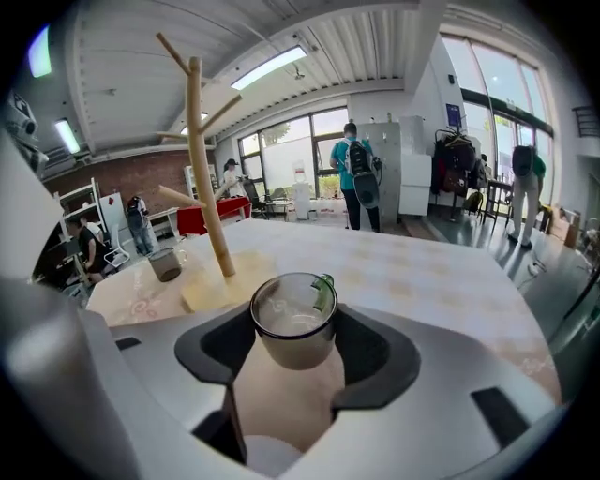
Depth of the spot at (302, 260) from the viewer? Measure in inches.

10 inches

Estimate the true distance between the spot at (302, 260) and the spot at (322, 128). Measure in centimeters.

379 centimeters

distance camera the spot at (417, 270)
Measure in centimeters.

18 centimeters

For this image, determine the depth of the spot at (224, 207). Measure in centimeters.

143 centimeters

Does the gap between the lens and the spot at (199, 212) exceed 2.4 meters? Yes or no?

No

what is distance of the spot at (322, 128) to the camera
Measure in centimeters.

290 centimeters

